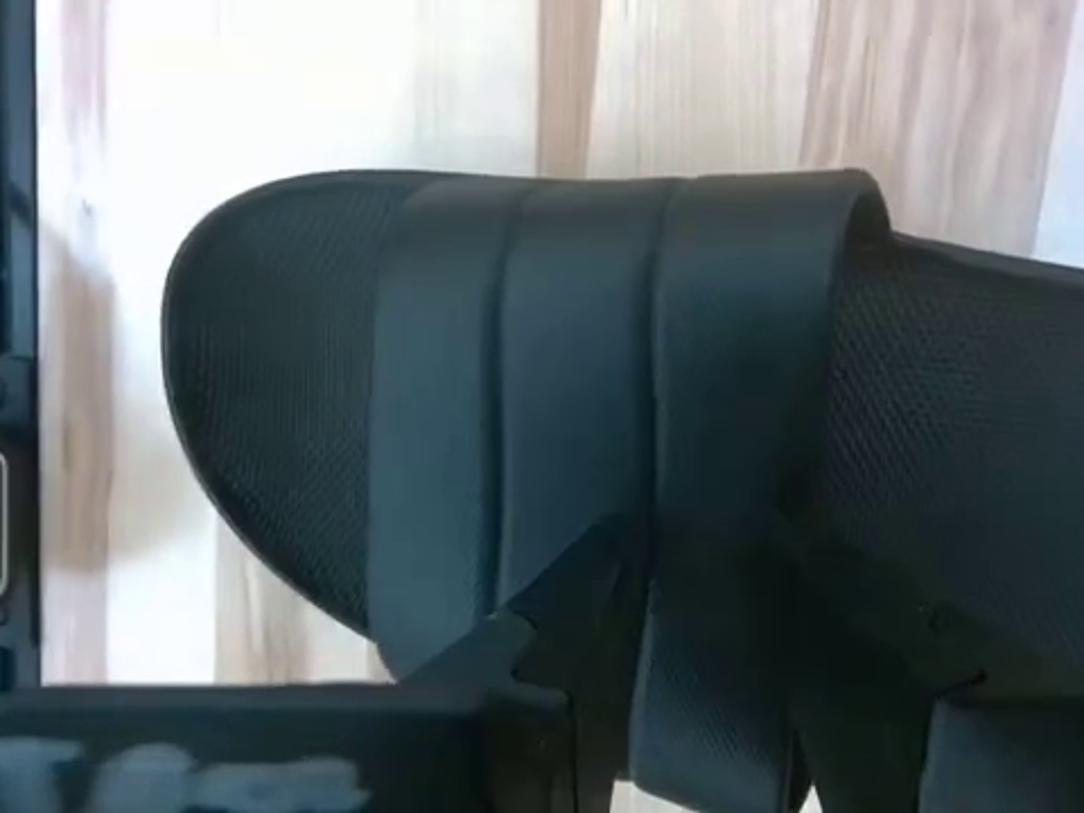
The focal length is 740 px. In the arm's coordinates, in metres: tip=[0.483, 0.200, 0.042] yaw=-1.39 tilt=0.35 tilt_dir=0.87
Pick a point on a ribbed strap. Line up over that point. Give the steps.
Ribbed strap: at (583, 382)
Spot straight below the gripper: (701, 534)
Error right in the picture: about -0.018 m
Error up in the picture: about 0.023 m
Picture right, in the arm's axes = (cos(yaw), sin(yaw)) = (cos(-1.39), sin(-1.39)) = (0.180, -0.984)
Picture up, in the arm's axes = (-sin(yaw), cos(yaw)) = (0.984, 0.180)
Move = error right * picture right + error up * picture up = -0.018 * (0.180, -0.984) + 0.023 * (0.984, 0.180) = (0.019, 0.022) m
Goal = tip + move = (0.483, 0.200) + (0.019, 0.022) = (0.502, 0.222) m
Length of the move = sqrt(0.019^2 + 0.022^2) = 0.029 m
Already lined up (within 0.02 m)? 0.029 >= 0.02, so no
